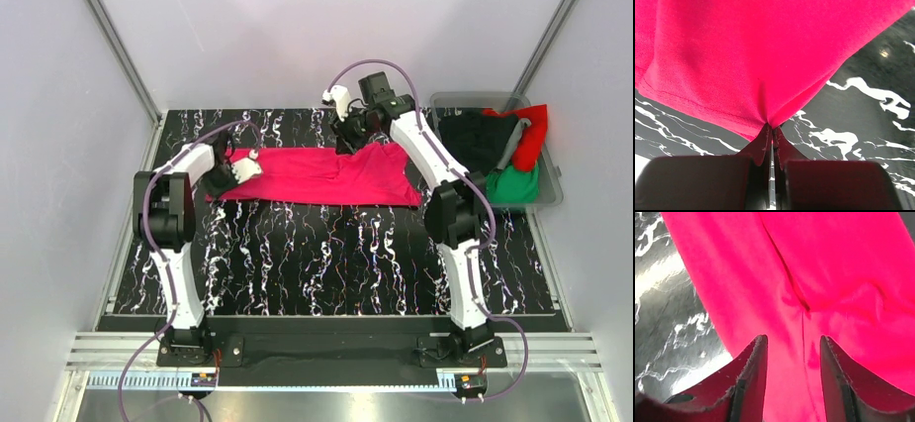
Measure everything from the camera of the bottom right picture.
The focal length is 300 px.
(1) Relative to my fingertips, how far to the side is the pink cloth at (816,217)? [cm]
Solution: Around 2.1 cm to the right.
(2) How far away from the viewer does the pink cloth at (816,217) sit? [cm]
Solution: The pink cloth at (816,217) sits about 28.2 cm away.
